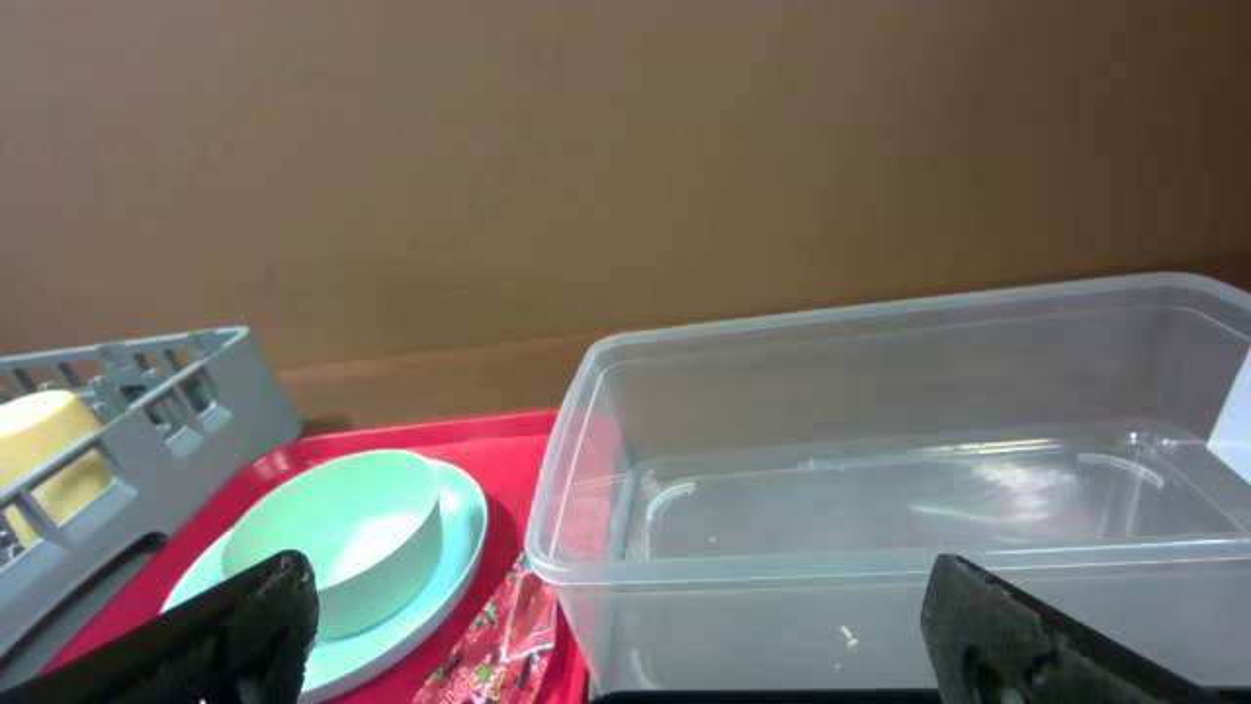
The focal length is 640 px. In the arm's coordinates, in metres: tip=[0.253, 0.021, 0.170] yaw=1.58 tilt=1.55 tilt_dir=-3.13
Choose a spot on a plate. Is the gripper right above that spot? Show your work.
Plate: pixel (348, 661)
Spot straight below the gripper: below the image
Offset right in the image ~ -0.160 m
Offset up in the image ~ 0.131 m
Image right, in the arm's axes = (cos(yaw), sin(yaw)) = (cos(1.58), sin(1.58)) = (-0.009, 1.000)
Image up, in the arm's axes = (-sin(yaw), cos(yaw)) = (-1.000, -0.009)
Move = offset right * image right + offset up * image up = -0.160 * (-0.009, 1.000) + 0.131 * (-1.000, -0.009) = (-0.130, -0.161) m
Goal = tip + move = (0.253, 0.021) + (-0.130, -0.161) = (0.123, -0.140) m
Distance to move = sqrt((-0.130)**2 + (-0.161)**2) = 0.207 m
Lined up (within 0.02 m)? 0.207 >= 0.02, so no
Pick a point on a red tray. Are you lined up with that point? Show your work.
Red tray: pixel (493, 446)
Spot straight below the gripper: below the image
Offset right in the image ~ -0.128 m
Offset up in the image ~ 0.320 m
Image right, in the arm's axes = (cos(yaw), sin(yaw)) = (cos(1.58), sin(1.58)) = (-0.009, 1.000)
Image up, in the arm's axes = (-sin(yaw), cos(yaw)) = (-1.000, -0.009)
Move = offset right * image right + offset up * image up = -0.128 * (-0.009, 1.000) + 0.320 * (-1.000, -0.009) = (-0.319, -0.131) m
Goal = tip + move = (0.253, 0.021) + (-0.319, -0.131) = (-0.066, -0.110) m
Distance to move = sqrt((-0.319)**2 + (-0.131)**2) = 0.345 m
Lined up (within 0.02 m)? 0.345 >= 0.02, so no
